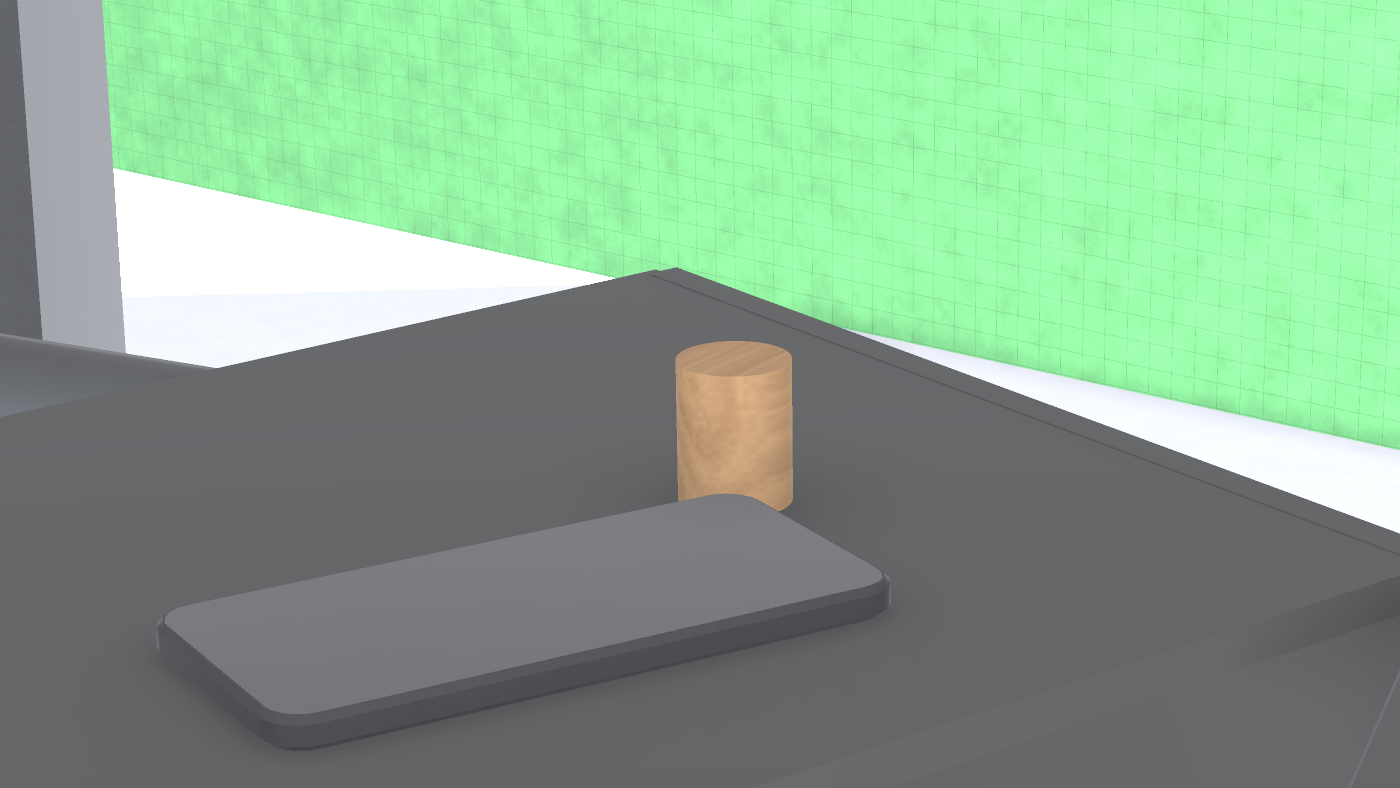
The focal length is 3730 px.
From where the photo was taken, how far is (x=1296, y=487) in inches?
193.28

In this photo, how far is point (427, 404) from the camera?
1.01m

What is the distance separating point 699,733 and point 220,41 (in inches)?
220.84

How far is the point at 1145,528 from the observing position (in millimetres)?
908

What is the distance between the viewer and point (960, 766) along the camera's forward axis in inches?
41.11

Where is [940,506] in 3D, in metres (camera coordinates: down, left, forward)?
(0.028, -0.060, 0.925)

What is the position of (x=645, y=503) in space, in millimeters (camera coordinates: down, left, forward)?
(27, 14, 930)

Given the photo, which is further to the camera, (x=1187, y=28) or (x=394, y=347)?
(x=1187, y=28)

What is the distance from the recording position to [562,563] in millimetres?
869

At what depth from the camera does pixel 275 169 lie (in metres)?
6.30

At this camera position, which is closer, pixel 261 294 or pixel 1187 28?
pixel 1187 28

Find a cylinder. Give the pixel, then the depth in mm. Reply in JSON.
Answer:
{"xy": [735, 422], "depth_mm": 911}

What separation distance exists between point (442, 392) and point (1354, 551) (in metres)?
0.26

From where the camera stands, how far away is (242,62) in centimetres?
628.4

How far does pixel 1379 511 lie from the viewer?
481.8cm

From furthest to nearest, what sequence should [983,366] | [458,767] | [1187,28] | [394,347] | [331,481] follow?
[983,366], [1187,28], [394,347], [331,481], [458,767]

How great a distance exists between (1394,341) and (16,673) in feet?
14.15

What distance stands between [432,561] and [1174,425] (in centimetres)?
434.3
